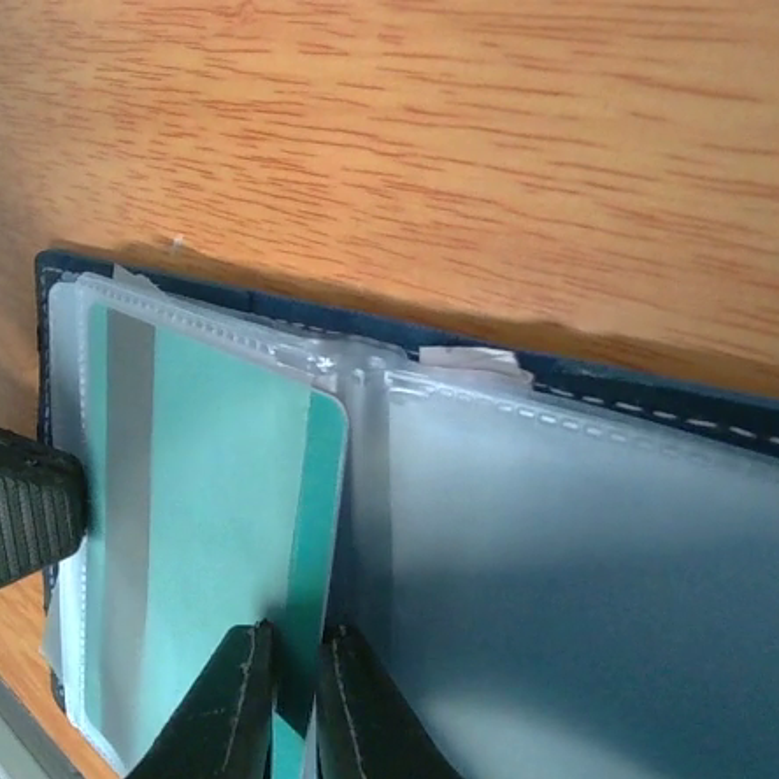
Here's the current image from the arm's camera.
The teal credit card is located 3cm from the end effector's fingertips.
